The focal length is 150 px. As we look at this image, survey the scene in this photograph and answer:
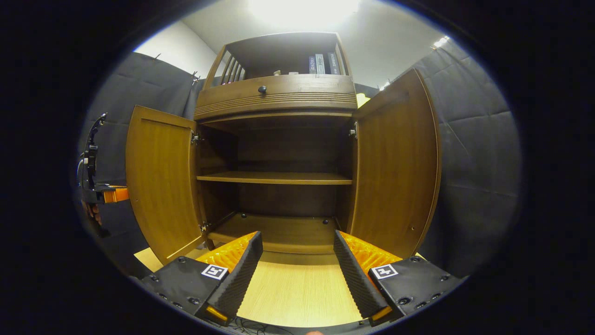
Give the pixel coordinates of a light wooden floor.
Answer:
[297, 288]

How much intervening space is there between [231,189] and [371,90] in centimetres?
160.4

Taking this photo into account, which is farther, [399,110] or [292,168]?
[292,168]

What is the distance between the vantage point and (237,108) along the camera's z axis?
36.4 centimetres

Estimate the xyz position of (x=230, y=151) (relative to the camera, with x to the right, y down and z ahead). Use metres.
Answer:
(-0.315, -0.102, 0.631)

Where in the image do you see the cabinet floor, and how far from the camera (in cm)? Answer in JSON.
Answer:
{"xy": [278, 231], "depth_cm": 57.8}

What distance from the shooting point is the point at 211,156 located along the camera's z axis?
49.1 cm

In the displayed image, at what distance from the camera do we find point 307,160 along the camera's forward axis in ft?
2.398

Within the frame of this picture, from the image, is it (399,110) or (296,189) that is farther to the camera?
(296,189)

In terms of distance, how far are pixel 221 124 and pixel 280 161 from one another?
35.9 cm

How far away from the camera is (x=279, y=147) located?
717 millimetres

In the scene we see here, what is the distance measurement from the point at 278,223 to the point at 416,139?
66.0cm

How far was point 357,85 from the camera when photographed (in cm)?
120.9

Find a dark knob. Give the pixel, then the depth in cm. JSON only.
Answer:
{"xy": [261, 89], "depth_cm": 34.9}

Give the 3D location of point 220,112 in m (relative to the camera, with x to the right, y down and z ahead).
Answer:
(-0.233, -0.197, 0.367)

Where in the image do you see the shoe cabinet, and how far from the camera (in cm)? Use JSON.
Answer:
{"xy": [278, 139], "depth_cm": 71.3}

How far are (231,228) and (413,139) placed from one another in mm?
669

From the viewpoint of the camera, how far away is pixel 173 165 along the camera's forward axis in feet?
1.031

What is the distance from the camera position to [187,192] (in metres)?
0.371

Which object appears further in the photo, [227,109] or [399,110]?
[227,109]

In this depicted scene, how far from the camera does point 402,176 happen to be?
0.194m
